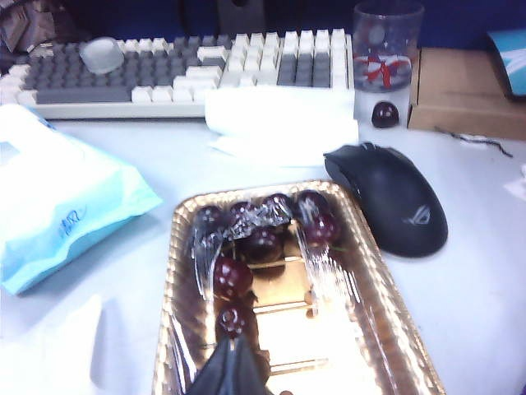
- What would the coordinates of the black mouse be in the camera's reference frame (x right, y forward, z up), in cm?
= [9.2, 26.1, -0.4]
